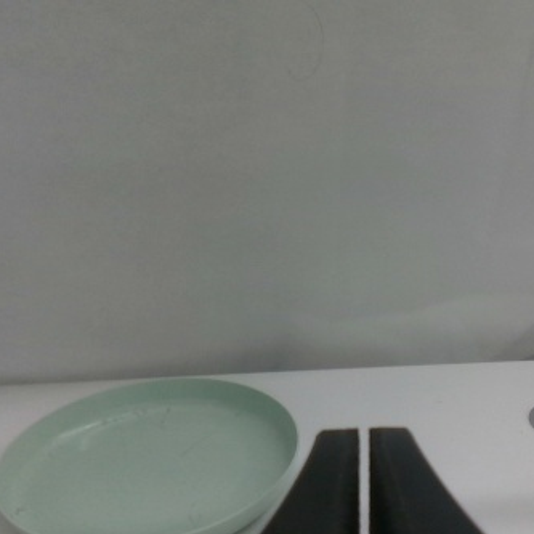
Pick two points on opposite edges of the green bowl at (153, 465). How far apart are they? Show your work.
True size ≈ 18.1 cm
Opposite edges: (0, 510), (295, 433)
Apparent size = √((295 - 0)² + (510 - 433)²) = 305 px
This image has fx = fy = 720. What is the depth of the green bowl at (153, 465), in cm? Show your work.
Depth = focal length × true size / apparent size = 720 × 18.1 / 305 = 42.7 cm
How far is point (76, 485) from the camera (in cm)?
45.5
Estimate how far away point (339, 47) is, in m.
0.541
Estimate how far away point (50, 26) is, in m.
0.515
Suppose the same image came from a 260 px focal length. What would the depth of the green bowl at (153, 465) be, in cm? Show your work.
Depth = focal length × true size / apparent size = 260 × 18.1 / 305 = 15.4 cm
